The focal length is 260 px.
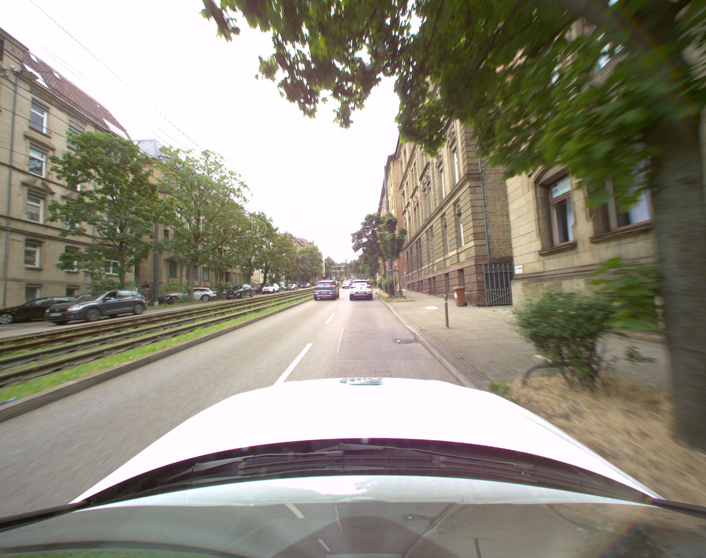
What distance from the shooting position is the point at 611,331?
2.72 meters

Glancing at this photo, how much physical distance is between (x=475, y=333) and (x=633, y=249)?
11.0 feet

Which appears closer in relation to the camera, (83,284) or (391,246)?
(391,246)

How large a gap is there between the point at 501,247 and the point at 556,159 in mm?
11261

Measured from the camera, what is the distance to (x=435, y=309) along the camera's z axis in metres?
11.8

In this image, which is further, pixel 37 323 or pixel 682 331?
pixel 37 323

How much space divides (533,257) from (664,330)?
6.91 m

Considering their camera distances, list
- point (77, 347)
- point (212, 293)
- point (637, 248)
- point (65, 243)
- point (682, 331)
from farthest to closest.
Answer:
point (212, 293) → point (65, 243) → point (77, 347) → point (637, 248) → point (682, 331)

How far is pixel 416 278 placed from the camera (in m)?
24.9

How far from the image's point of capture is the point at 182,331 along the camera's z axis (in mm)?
8444

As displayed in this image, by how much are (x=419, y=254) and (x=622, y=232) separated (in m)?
18.3

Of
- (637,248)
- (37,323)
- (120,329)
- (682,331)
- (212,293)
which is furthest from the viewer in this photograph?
(212,293)

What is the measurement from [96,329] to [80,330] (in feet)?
2.22

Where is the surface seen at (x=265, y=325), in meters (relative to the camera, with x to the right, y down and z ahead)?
(-3.19, 1.64, 9.13)

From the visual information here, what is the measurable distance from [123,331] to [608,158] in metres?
13.0

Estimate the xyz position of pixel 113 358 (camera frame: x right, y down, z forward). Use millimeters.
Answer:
(-4646, 1526, 5028)

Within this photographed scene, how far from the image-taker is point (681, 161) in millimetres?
1821

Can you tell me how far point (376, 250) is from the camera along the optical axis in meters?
27.1

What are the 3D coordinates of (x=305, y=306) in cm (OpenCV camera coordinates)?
(-318, 172, 1592)

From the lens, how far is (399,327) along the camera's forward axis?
850cm

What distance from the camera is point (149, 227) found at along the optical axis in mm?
18389

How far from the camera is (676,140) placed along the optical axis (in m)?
1.86

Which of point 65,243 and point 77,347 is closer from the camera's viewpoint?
point 77,347
